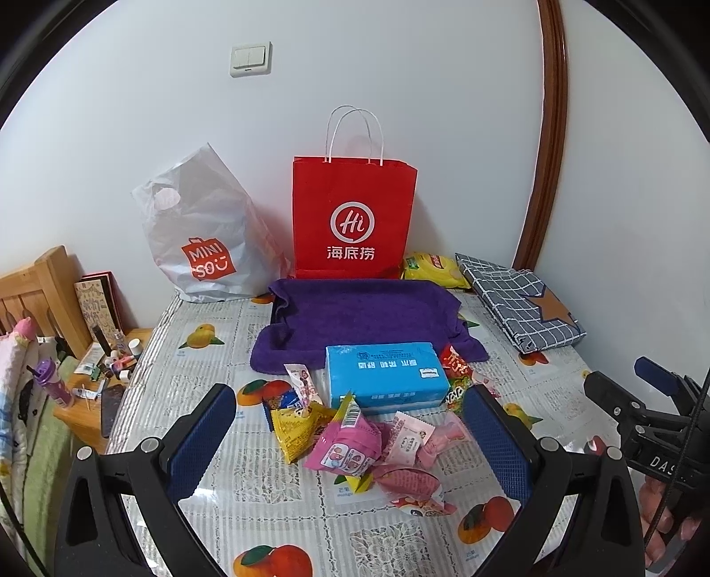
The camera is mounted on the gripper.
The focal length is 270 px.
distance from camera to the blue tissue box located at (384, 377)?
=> 12.9 in
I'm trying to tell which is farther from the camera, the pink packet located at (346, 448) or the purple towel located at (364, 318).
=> the purple towel
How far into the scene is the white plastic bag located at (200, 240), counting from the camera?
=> 16.5 in
